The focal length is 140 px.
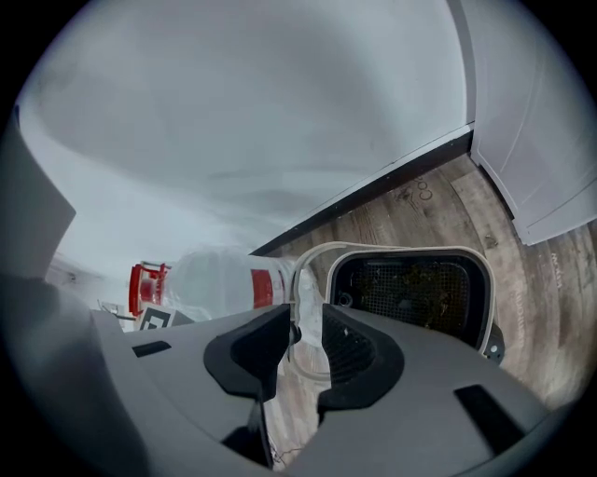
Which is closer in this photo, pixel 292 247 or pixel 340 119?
pixel 340 119

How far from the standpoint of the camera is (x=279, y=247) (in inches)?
26.42

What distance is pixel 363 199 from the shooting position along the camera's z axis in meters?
0.38

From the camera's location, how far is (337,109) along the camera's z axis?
0.558 feet

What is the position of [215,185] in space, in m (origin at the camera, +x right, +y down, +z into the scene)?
(-0.199, -0.117, 0.287)

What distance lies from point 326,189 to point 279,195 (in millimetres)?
123

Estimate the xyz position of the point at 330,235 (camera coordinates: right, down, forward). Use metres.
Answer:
(0.103, -0.003, 0.476)

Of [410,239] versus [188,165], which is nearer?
[188,165]

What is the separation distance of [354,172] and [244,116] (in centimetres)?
24.9

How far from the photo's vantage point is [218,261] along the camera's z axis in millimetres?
309

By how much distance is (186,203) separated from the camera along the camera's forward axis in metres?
0.32

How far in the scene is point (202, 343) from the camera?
0.143ft

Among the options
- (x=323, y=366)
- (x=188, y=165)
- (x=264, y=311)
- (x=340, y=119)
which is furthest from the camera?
(x=323, y=366)

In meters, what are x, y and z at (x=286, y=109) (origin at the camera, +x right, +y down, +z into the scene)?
(-0.021, -0.189, 0.167)

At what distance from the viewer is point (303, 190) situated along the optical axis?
34.3 cm

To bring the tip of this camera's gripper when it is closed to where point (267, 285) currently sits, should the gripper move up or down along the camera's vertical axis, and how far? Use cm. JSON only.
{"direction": "down", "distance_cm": 7.7}

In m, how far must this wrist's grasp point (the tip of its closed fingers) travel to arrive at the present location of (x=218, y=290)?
0.25

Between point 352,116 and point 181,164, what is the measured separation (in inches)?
12.88

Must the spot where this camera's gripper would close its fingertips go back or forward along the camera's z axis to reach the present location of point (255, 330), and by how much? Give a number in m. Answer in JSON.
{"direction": "back", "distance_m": 0.041}

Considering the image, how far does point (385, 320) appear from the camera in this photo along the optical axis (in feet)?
0.24

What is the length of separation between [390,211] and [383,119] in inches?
9.20

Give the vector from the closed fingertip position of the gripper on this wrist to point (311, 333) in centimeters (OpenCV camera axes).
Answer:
(4.4, 29.5, 33.5)

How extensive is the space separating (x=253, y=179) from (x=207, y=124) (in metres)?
0.14

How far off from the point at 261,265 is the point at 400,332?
0.37 m

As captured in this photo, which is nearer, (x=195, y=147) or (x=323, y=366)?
(x=195, y=147)

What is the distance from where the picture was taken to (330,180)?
0.32 meters

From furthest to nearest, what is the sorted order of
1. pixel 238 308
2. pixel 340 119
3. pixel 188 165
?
pixel 238 308 > pixel 188 165 > pixel 340 119
